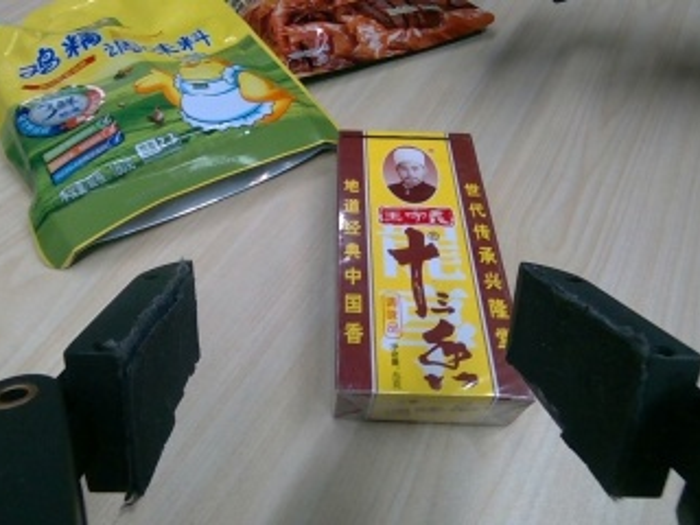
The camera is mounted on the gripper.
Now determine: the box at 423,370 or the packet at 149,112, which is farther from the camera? the packet
